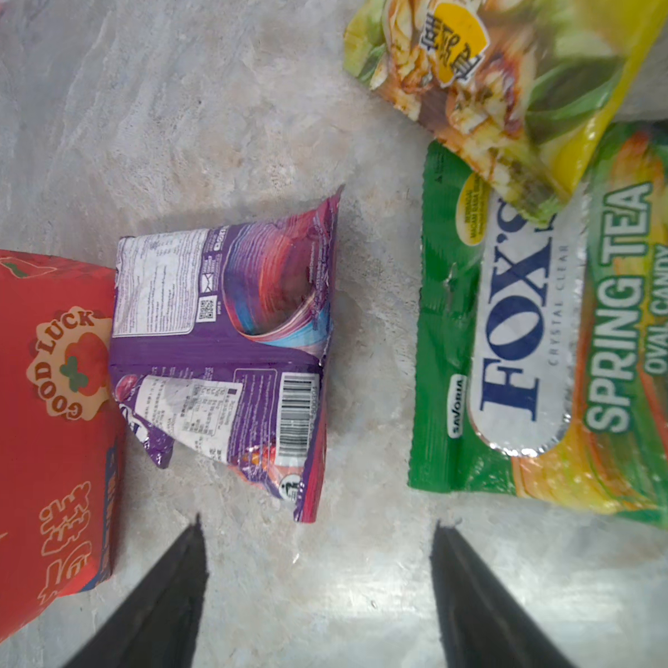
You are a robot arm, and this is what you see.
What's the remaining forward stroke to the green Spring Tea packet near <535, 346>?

I'd say 49 mm.

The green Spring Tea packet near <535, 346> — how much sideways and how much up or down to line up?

It needs 75 mm right and 27 mm up.

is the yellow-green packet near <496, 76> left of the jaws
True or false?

False

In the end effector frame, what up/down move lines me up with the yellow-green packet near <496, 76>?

Go 103 mm up.

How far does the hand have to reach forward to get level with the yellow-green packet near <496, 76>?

77 mm forward.

